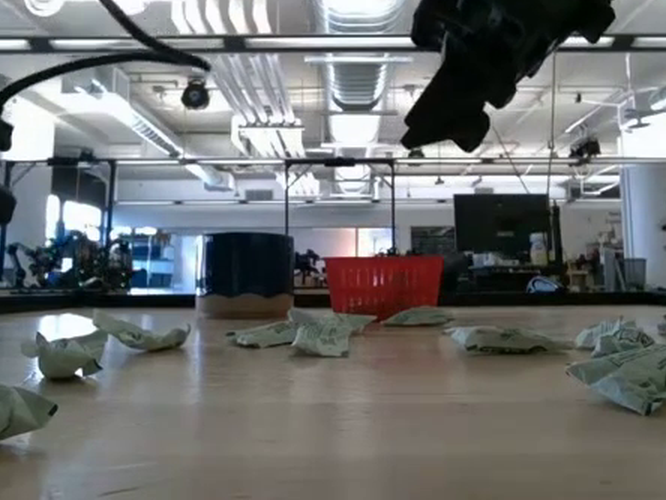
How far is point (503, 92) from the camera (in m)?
0.42
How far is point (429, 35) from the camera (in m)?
0.44
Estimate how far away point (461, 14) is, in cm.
41.0
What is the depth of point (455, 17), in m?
0.41
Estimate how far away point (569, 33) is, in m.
0.43
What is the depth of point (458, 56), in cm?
38.3
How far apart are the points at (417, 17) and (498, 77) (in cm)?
11.1
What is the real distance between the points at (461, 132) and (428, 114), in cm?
6.2
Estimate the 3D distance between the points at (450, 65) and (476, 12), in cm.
6.2
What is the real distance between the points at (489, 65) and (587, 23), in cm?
14.7
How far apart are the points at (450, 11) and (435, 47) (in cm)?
4.3
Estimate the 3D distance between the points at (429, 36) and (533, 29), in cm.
13.2
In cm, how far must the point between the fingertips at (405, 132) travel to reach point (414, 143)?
1.7
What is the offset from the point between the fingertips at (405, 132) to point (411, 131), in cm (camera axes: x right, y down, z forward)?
0.7, -0.5, 1.7
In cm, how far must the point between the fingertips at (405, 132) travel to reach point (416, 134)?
2.0
